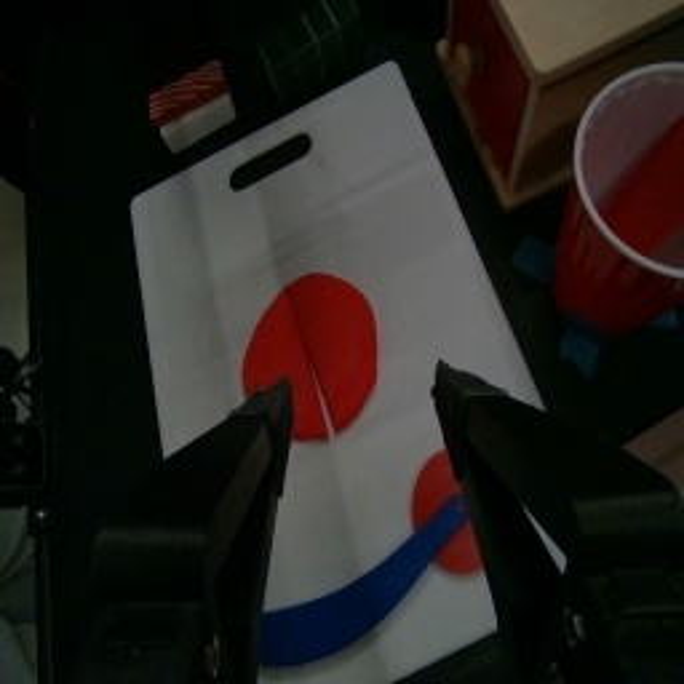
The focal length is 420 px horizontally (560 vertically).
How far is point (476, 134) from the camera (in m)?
0.380
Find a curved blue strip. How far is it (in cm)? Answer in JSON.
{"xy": [348, 610], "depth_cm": 28.6}
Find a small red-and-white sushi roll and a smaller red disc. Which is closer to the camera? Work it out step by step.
Small red-and-white sushi roll: at (191, 102), depth ≈ 42.4 cm
Smaller red disc: at (450, 495), depth ≈ 29.8 cm
Comparison: 29.8 < 42.4
Closer to the camera: smaller red disc
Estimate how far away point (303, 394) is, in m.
0.337
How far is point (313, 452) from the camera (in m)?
0.325
